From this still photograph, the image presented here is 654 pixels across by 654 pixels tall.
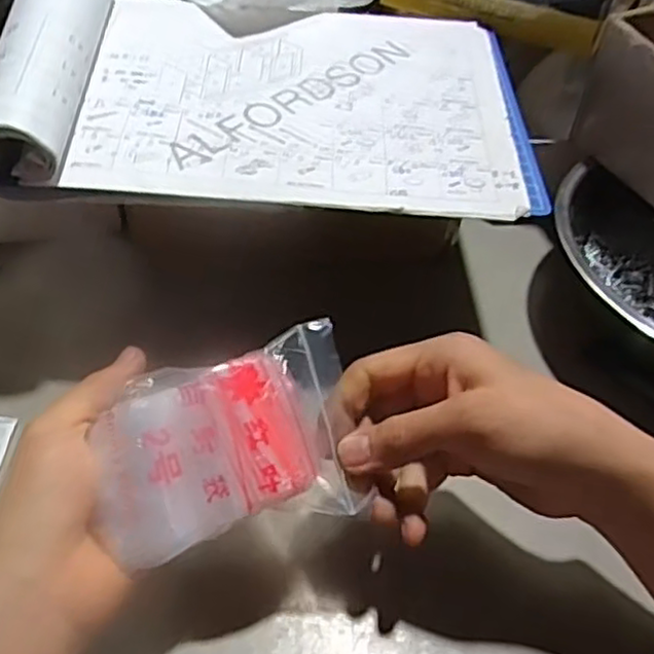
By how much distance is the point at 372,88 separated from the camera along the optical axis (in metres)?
0.469

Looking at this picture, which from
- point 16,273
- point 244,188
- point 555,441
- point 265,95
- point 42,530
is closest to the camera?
point 42,530

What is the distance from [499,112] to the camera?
1.535 ft

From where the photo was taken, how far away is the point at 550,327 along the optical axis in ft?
1.674

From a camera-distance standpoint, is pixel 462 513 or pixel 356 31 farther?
pixel 356 31

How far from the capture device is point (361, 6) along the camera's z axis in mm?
556

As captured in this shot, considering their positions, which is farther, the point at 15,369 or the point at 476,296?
the point at 476,296

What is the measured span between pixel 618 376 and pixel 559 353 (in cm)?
4.0

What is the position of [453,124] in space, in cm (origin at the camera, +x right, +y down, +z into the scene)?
(7.9, -12.7, 45.2)

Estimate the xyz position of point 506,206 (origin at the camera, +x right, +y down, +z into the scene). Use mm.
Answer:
(99, -67, 404)

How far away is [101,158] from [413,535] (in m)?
0.264

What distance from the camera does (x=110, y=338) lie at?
0.534 m

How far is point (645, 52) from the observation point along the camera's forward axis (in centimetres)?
47.0

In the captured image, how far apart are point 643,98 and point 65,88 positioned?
0.367 m

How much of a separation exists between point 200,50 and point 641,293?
352mm

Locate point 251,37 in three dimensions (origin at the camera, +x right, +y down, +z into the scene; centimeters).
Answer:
(-5.4, -20.2, 49.4)

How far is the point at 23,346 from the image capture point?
1.587 ft

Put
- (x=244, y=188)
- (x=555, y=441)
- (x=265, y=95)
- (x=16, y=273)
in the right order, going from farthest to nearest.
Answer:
(x=16, y=273) > (x=265, y=95) > (x=244, y=188) > (x=555, y=441)

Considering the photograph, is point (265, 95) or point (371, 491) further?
point (265, 95)

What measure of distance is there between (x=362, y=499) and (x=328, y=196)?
169mm

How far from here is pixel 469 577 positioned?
407 millimetres

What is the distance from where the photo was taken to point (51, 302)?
1.673ft

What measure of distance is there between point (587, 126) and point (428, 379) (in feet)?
1.001
